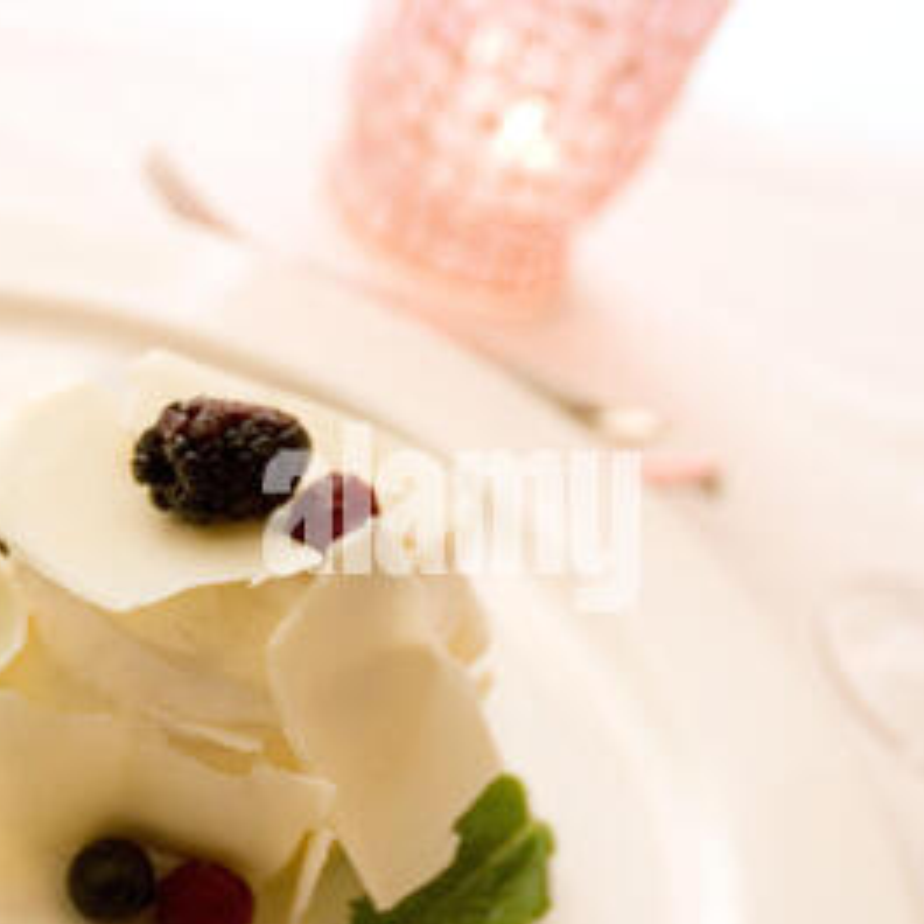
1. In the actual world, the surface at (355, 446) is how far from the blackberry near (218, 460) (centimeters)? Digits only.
3.2
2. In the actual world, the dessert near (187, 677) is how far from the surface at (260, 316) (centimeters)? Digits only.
11.8
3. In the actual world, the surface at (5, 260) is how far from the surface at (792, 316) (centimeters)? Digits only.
20.9
